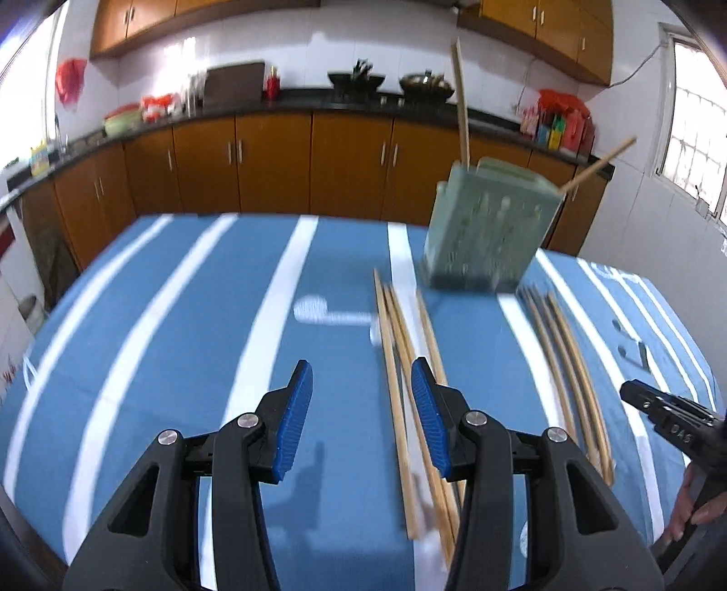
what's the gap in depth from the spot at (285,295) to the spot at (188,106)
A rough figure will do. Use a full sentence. The depth of the spot at (188,106) minus the depth of the spot at (285,295) comes out to 1.0 m.
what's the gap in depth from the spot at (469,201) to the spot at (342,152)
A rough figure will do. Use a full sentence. The depth of the spot at (342,152) minus the depth of the spot at (469,201) comes out to 1.0 m.
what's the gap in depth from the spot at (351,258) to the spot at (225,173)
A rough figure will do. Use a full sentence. The depth of the spot at (225,173) minus the depth of the spot at (351,258) comes out to 0.9 m.
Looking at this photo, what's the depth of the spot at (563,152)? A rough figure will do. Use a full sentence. The z-distance from the camera to the spot at (563,152) is 1.3 m.
